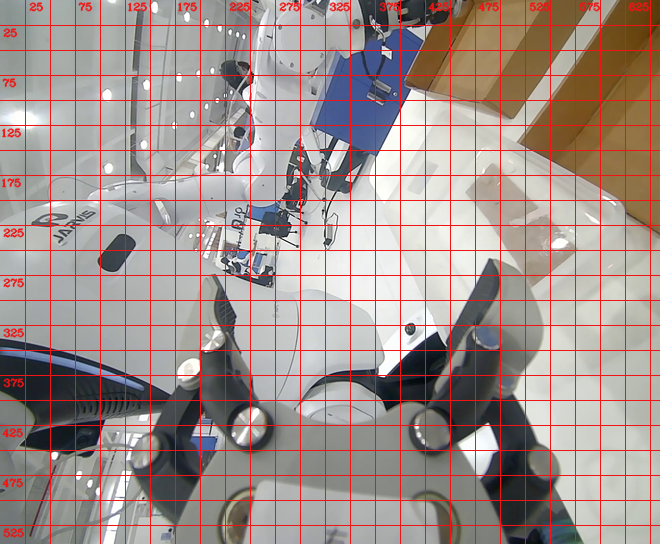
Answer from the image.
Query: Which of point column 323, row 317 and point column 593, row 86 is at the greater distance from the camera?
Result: point column 323, row 317
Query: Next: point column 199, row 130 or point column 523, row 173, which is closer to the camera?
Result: point column 523, row 173
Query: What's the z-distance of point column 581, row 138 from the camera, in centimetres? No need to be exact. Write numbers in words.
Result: twenty-seven centimetres
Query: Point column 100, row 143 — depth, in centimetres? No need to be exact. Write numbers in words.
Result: three hundred sixty-six centimetres
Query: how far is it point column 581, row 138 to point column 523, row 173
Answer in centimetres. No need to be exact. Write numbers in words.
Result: seven centimetres
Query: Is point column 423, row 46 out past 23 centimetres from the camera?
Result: yes
